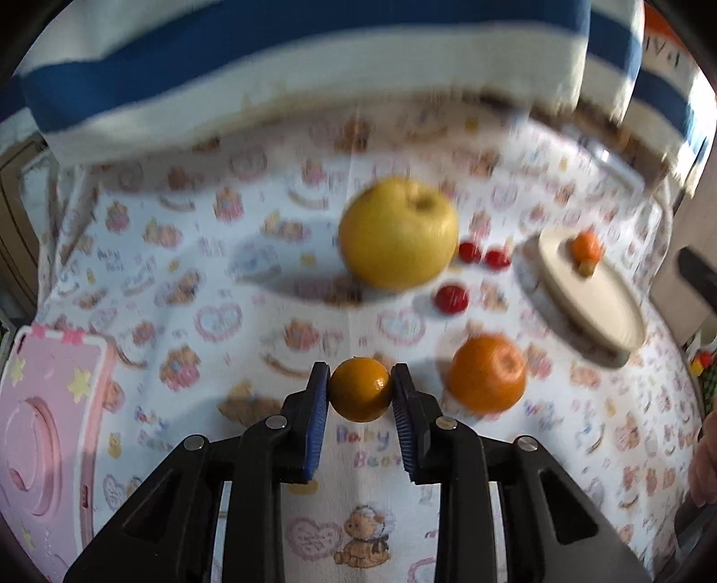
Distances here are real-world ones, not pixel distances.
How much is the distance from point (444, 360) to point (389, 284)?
6.5 cm
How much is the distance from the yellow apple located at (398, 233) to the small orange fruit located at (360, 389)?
10.1 cm
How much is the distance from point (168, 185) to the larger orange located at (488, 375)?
29.9 cm
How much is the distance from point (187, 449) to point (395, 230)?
15.4 cm
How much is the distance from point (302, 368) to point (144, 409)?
11.2 cm
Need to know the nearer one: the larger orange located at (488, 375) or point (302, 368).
The larger orange located at (488, 375)
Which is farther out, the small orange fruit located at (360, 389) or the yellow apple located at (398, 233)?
The yellow apple
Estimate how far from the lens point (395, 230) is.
16.6 cm
